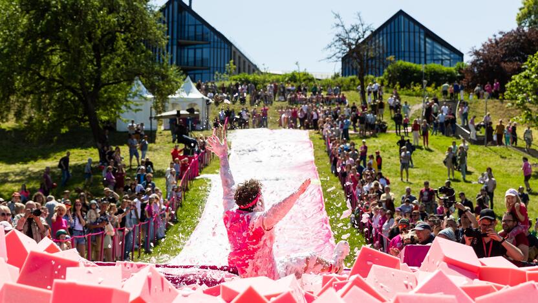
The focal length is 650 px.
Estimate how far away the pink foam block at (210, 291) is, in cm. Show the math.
Opposite edges: (202, 291), (220, 288)
True size ≈ 12.6 cm
Size in the image = √((220 − 202)² + (291 − 288)²) = 18 px
Distance = focal length × true size / size in the image = 650 × 12.6 / 18 = 455.0 cm
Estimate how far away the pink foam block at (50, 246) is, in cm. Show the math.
Opposite edges: (36, 247), (59, 247)
True size ≈ 18.6 cm
Size in the image = 59 − 36 = 23 px
Distance = focal length × true size / size in the image = 650 × 18.6 / 23 = 525.7 cm
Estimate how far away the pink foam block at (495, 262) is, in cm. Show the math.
Opposite edges: (478, 259), (517, 268)
True size ≈ 30.9 cm
Size in the image = √((517 − 478)² + (268 − 259)²) = 40 px
Distance = focal length × true size / size in the image = 650 × 30.9 / 40 = 502.1 cm
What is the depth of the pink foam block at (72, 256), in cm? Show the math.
Opposite edges: (53, 253), (98, 265)
True size ≈ 34.0 cm
Size in the image = √((98 − 53)² + (265 − 253)²) = 47 px
Distance = focal length × true size / size in the image = 650 × 34.0 / 47 = 470.2 cm
